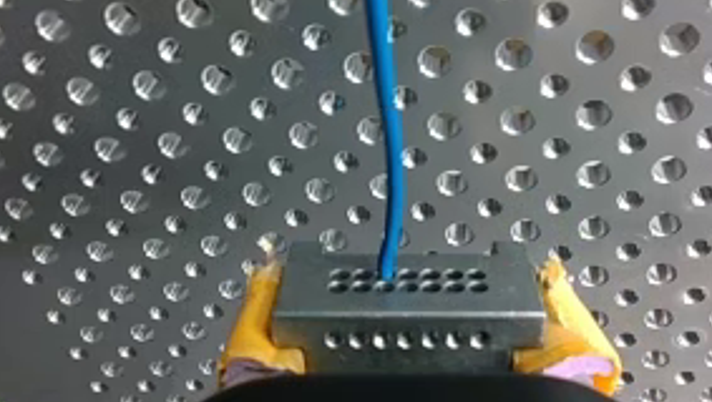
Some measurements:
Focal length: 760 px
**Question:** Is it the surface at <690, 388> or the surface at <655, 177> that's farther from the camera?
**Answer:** surface at <690, 388>

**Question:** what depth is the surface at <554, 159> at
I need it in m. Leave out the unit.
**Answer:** 0.210

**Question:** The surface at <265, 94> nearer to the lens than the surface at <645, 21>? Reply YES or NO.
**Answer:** NO

